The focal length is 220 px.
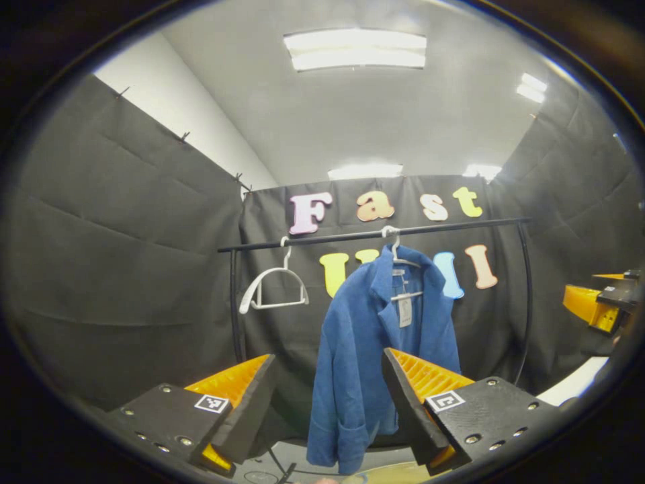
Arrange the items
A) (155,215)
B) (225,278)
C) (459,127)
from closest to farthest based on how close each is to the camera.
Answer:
1. (155,215)
2. (225,278)
3. (459,127)

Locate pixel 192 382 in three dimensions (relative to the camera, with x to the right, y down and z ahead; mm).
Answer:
(-622, 756, 667)

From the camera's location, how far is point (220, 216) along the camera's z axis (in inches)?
49.32

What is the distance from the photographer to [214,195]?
4.043 ft

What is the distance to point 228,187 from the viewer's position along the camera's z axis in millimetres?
1400

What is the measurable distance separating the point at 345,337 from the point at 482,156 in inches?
119.28

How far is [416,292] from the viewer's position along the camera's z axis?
521mm

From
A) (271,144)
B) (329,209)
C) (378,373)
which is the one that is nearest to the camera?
(378,373)

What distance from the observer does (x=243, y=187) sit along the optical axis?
1620 mm

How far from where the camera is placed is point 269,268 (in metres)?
1.28

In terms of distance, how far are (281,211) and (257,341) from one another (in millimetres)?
973

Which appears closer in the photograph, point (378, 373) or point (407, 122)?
point (378, 373)

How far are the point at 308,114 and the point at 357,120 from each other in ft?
1.75

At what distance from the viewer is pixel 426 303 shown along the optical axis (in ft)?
1.61

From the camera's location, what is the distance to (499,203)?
3.651 ft

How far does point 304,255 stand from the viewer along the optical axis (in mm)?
1285

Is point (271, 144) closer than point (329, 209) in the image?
No

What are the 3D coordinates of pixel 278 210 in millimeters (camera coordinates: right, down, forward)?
(-306, -247, 1458)

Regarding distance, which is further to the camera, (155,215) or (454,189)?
(454,189)

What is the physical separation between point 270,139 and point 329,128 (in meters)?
0.75

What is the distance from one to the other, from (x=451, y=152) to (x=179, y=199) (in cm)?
287.3

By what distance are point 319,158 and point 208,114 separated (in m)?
1.61

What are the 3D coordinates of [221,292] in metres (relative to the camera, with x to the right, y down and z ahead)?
(-0.577, 0.327, 1.101)
